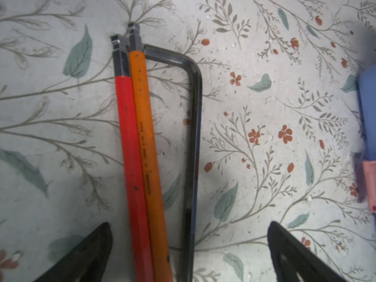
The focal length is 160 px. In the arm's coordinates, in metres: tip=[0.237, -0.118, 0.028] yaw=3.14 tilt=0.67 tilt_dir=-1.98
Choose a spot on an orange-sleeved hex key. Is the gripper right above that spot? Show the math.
Orange-sleeved hex key: pixel (146, 136)
Spot straight below the gripper: (179, 222)
Gap right in the image: about -0.025 m
Gap up in the image: about 0.054 m
Image right, in the arm's axes = (cos(yaw), sin(yaw)) = (cos(3.14), sin(3.14)) = (-1.000, 0.002)
Image up, in the arm's axes = (-sin(yaw), cos(yaw)) = (-0.002, -1.000)
Move = gap right * image right + gap up * image up = -0.025 * (-1.000, 0.002) + 0.054 * (-0.002, -1.000) = (0.025, -0.054) m
Target = tip + move = (0.237, -0.118) + (0.025, -0.054) = (0.262, -0.172) m
Distance to move = sqrt(0.025^2 + (-0.054)^2) = 0.060 m
Lined up (within 0.02 m)? 0.060 >= 0.02, so no
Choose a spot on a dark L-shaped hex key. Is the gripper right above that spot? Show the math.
Dark L-shaped hex key: pixel (194, 136)
Spot straight below the gripper: (179, 222)
Gap right in the image: about 0.010 m
Gap up in the image: about 0.056 m
Image right, in the arm's axes = (cos(yaw), sin(yaw)) = (cos(3.14), sin(3.14)) = (-1.000, 0.002)
Image up, in the arm's axes = (-sin(yaw), cos(yaw)) = (-0.002, -1.000)
Move = gap right * image right + gap up * image up = 0.010 * (-1.000, 0.002) + 0.056 * (-0.002, -1.000) = (-0.010, -0.056) m
Target = tip + move = (0.237, -0.118) + (-0.010, -0.056) = (0.227, -0.174) m
Distance to move = sqrt((-0.010)^2 + (-0.056)^2) = 0.057 m
Lined up (within 0.02 m)? 0.057 >= 0.02, so no
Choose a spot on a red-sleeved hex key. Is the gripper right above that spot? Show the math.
Red-sleeved hex key: pixel (129, 146)
Spot straight below the gripper: (179, 222)
Gap right in the image: about -0.035 m
Gap up in the image: about 0.048 m
Image right, in the arm's axes = (cos(yaw), sin(yaw)) = (cos(3.14), sin(3.14)) = (-1.000, 0.002)
Image up, in the arm's axes = (-sin(yaw), cos(yaw)) = (-0.002, -1.000)
Move = gap right * image right + gap up * image up = -0.035 * (-1.000, 0.002) + 0.048 * (-0.002, -1.000) = (0.035, -0.048) m
Target = tip + move = (0.237, -0.118) + (0.035, -0.048) = (0.272, -0.166) m
Distance to move = sqrt(0.035^2 + (-0.048)^2) = 0.059 m
Lined up (within 0.02 m)? 0.059 >= 0.02, so no
